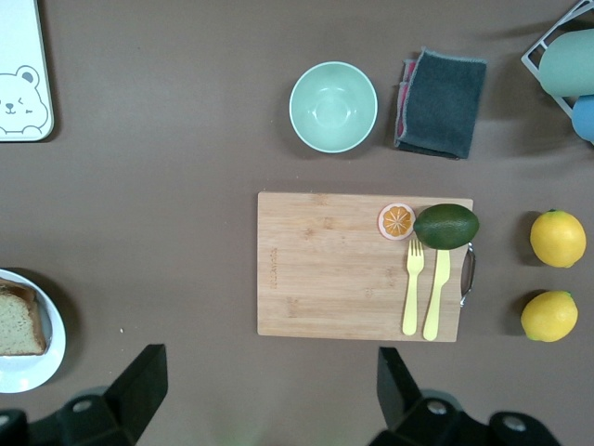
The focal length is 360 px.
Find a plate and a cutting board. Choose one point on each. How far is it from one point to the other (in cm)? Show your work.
Plate: at (28, 363), depth ≈ 61.7 cm
Cutting board: at (353, 270), depth ≈ 56.8 cm
Gap in the image plane ≈ 58.0 cm
Depth gap = 61.7 - 56.8 = 4.9 cm
Total distance = sqrt(gap in the image plane^2 + depth gap^2) = sqrt(58.0^2 + 4.9^2) = 58.2 cm
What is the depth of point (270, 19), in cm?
51.8
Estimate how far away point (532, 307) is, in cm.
55.3
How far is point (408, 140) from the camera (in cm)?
50.3
